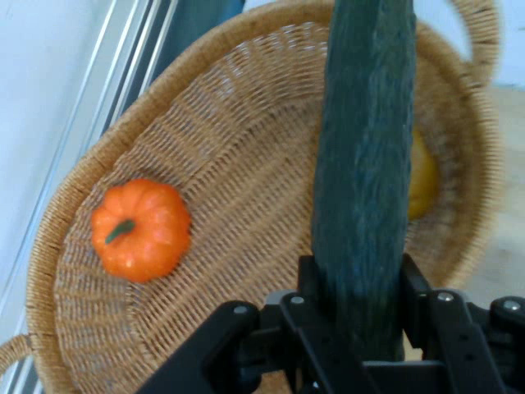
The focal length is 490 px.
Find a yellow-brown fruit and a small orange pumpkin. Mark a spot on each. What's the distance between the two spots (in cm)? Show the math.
Yellow-brown fruit: pixel (422, 176), depth ≈ 32.2 cm
Small orange pumpkin: pixel (139, 228), depth ≈ 38.1 cm
Gap in the image plane ≈ 20.1 cm
Depth gap = 38.1 - 32.2 = 5.9 cm
Straight-line distance = √(gap in the image plane² + depth gap²) = √(20.1² + 5.9²) = 20.9 cm
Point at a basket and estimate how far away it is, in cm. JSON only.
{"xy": [246, 98], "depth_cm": 42.0}
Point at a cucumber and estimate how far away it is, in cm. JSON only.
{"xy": [364, 147], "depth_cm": 15.9}
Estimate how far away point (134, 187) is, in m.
0.39
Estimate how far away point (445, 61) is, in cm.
31.9
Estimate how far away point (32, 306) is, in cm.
38.2
